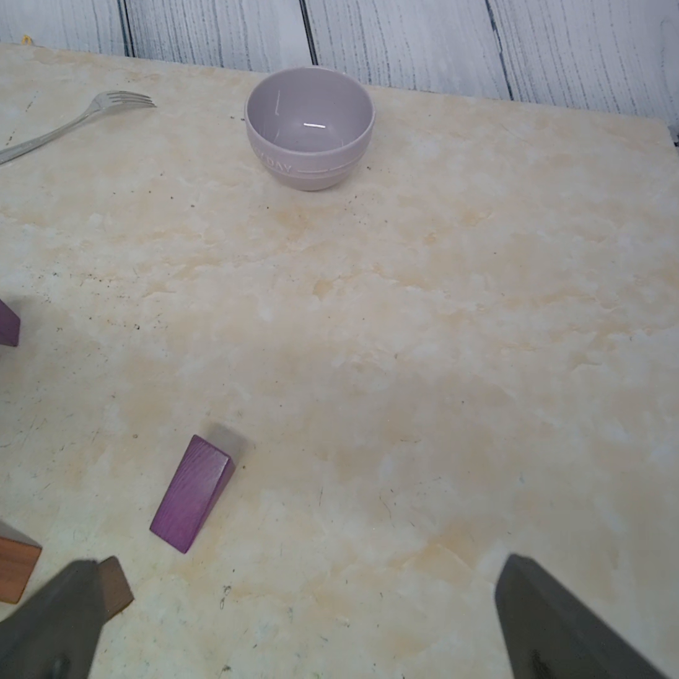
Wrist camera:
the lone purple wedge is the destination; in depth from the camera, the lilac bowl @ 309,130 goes closer
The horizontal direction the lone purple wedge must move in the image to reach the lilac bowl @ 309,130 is right.
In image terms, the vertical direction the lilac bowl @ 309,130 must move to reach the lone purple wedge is down.
